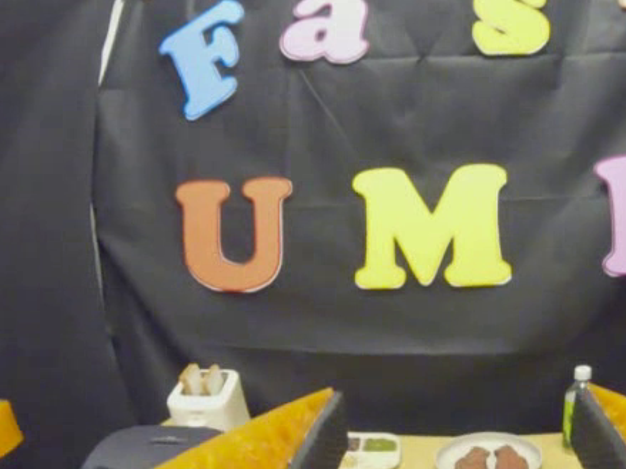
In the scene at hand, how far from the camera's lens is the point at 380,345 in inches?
40.67

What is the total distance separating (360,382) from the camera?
3.417ft

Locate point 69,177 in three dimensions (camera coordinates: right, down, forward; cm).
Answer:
(-66.0, -15.4, 107.4)

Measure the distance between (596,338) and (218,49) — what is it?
1.252 m

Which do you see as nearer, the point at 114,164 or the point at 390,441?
the point at 390,441

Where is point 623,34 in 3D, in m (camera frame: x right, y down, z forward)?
(0.762, -0.601, 0.868)

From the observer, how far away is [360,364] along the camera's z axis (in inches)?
41.06

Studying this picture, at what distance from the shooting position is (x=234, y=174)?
1119 mm

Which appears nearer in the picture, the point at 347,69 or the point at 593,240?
the point at 593,240

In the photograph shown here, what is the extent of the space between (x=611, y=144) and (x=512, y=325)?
0.546 m

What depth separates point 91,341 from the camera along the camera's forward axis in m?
1.102

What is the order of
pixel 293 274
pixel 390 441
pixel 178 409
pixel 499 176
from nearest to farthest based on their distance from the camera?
pixel 178 409 → pixel 390 441 → pixel 499 176 → pixel 293 274

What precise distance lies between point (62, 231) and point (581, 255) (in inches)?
50.58

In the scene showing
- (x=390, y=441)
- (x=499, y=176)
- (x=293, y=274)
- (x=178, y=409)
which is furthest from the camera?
(x=293, y=274)

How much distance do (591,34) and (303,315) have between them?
1.092 meters

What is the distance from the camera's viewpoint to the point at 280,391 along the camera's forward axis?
1102 millimetres

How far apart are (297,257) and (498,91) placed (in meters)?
0.662

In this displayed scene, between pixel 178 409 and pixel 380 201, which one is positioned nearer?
pixel 178 409

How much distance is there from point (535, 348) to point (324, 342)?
49.6 cm

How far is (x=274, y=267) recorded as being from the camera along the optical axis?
1102mm

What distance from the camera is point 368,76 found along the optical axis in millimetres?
1067

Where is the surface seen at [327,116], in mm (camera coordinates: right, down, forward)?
(25, -328, 1097)

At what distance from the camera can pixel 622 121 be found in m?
0.873
